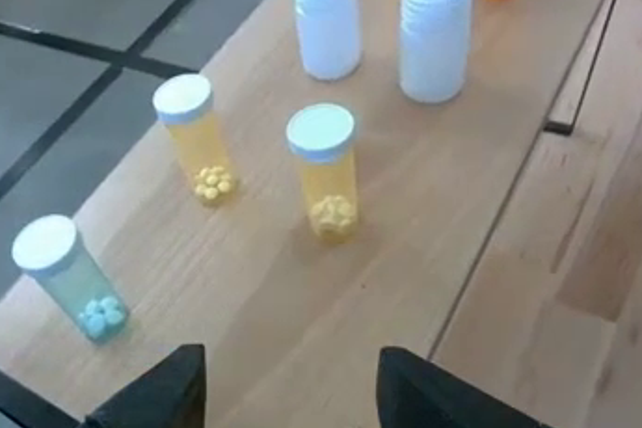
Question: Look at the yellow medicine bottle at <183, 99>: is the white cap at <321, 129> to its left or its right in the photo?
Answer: right

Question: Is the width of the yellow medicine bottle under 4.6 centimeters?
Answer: yes

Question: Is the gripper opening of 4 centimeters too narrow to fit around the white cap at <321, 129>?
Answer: no

